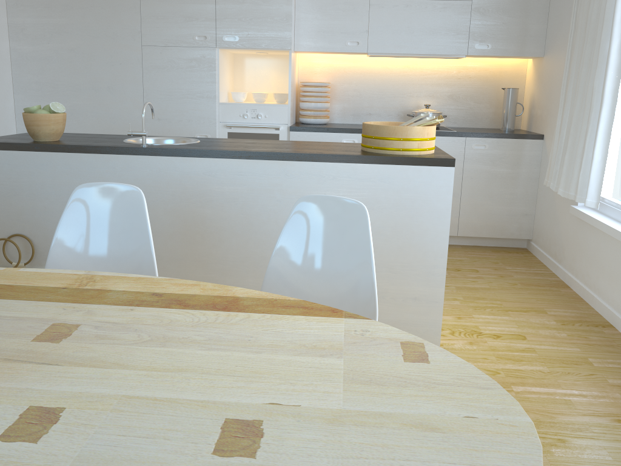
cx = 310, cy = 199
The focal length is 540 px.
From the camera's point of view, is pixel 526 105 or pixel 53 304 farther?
pixel 526 105

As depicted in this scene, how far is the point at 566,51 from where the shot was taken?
11.9ft

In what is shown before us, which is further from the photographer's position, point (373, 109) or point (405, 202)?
point (373, 109)

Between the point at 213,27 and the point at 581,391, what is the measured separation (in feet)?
11.4

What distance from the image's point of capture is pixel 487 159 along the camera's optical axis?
14.0 feet

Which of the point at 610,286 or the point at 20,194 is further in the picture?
the point at 610,286

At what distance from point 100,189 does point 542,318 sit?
8.16ft

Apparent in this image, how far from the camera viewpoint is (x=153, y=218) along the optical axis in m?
2.67

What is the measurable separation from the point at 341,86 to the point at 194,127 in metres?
1.36

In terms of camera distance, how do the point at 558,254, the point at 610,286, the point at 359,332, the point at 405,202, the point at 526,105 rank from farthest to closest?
the point at 526,105 > the point at 558,254 > the point at 610,286 > the point at 405,202 > the point at 359,332

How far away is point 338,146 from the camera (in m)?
2.90

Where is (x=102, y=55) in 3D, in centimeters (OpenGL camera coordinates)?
(-168, 116, -432)

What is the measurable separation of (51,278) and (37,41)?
11.7ft

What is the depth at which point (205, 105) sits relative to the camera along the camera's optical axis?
4345 mm

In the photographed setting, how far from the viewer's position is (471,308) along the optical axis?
3188 millimetres

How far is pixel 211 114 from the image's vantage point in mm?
4353

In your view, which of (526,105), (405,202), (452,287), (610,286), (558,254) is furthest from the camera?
(526,105)

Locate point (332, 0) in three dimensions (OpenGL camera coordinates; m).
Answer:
(0.17, 1.59, -4.31)

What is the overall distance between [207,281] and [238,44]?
7.30 feet

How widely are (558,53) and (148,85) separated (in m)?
3.18

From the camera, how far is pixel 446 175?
8.28 feet

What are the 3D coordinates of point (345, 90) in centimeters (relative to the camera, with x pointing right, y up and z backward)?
(31, 98, -482)

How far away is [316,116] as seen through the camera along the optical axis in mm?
4633
